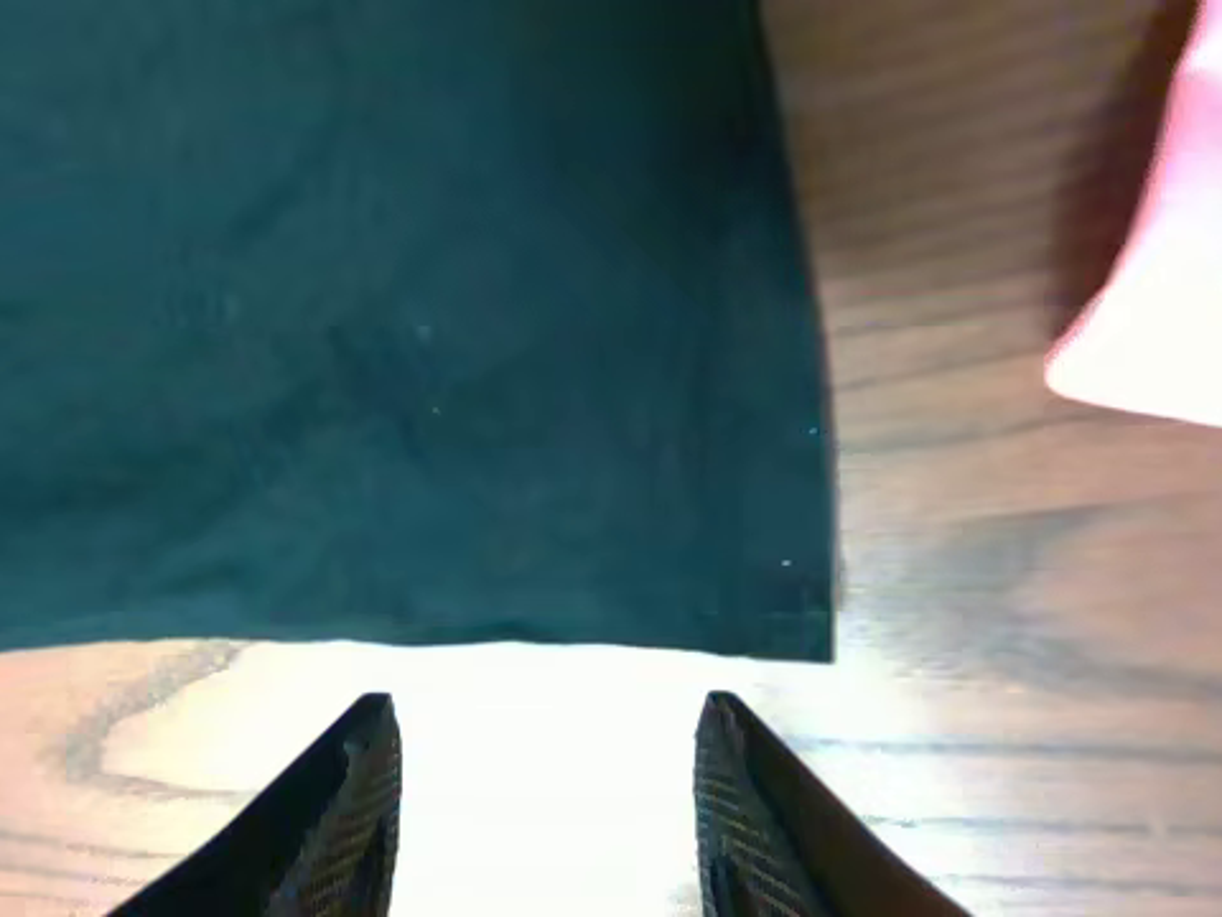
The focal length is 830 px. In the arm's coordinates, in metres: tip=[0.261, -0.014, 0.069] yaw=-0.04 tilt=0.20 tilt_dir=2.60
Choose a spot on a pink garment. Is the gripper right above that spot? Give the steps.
Pink garment: at (1220, 340)
Spot straight below the gripper: (620, 497)
Gap right in the picture: about 0.092 m
Gap up in the picture: about 0.041 m
Picture right, in the arm's axes = (cos(yaw), sin(yaw)) = (cos(-0.04), sin(-0.04)) = (0.999, -0.040)
Picture up, in the arm's axes = (-sin(yaw), cos(yaw)) = (0.040, 0.999)
Move = gap right * picture right + gap up * picture up = 0.092 * (0.999, -0.040) + 0.041 * (0.040, 0.999) = (0.094, 0.037) m
Target = tip + move = (0.261, -0.014) + (0.094, 0.037) = (0.355, 0.023) m
Distance to move = sqrt(0.094^2 + 0.037^2) = 0.101 m
Lined up (within 0.02 m)? 0.101 >= 0.02, so no
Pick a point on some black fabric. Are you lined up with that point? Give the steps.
Black fabric: at (281, 334)
Spot straight below the gripper: (620, 497)
Gap right in the picture: about -0.073 m
Gap up in the picture: about 0.031 m
Picture right, in the arm's axes = (cos(yaw), sin(yaw)) = (cos(-0.04), sin(-0.04)) = (0.999, -0.040)
Picture up, in the arm's axes = (-sin(yaw), cos(yaw)) = (0.040, 0.999)
Move = gap right * picture right + gap up * picture up = -0.073 * (0.999, -0.040) + 0.031 * (0.040, 0.999) = (-0.072, 0.034) m
Target = tip + move = (0.261, -0.014) + (-0.072, 0.034) = (0.189, 0.020) m
Distance to move = sqrt((-0.072)^2 + 0.034^2) = 0.080 m
Lined up (within 0.02 m)? 0.080 >= 0.02, so no
